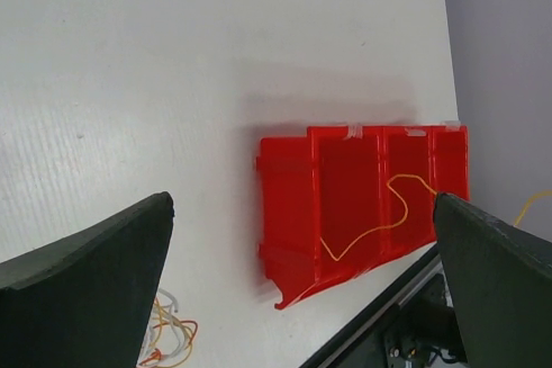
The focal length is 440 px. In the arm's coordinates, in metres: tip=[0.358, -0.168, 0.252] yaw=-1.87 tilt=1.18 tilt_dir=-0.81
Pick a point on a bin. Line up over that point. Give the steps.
Bin: at (293, 212)
Where the gripper would land: (42, 188)
Error right in the picture ≈ 0.202 m
Error up in the picture ≈ -0.026 m
Picture right, in the arm's axes = (cos(yaw), sin(yaw)) = (cos(-1.87), sin(-1.87)) = (-0.295, -0.956)
Picture up, in the arm's axes = (-sin(yaw), cos(yaw)) = (0.956, -0.295)
Move = error right · picture right + error up · picture up = 0.202 · (-0.295, -0.956) + (-0.026) · (0.956, -0.295) = (-0.084, -0.185) m
Target = tip + move = (0.358, -0.168) + (-0.084, -0.185) = (0.274, -0.353) m
Distance to move = √((-0.084)² + (-0.185)²) = 0.203 m
Lined up to begin with (within 0.02 m)? 0.203 ≥ 0.02, so no
